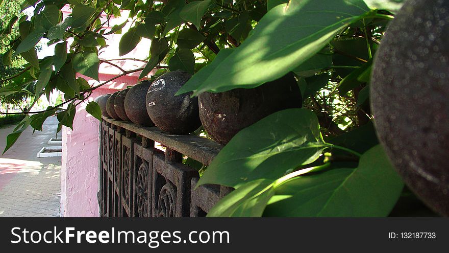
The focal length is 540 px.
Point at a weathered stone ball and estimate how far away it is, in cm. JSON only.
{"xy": [245, 107], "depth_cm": 84.8}
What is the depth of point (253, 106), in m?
0.85
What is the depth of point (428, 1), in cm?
54.1
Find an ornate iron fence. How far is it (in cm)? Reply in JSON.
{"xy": [152, 172], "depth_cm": 130.4}
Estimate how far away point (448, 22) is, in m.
0.53
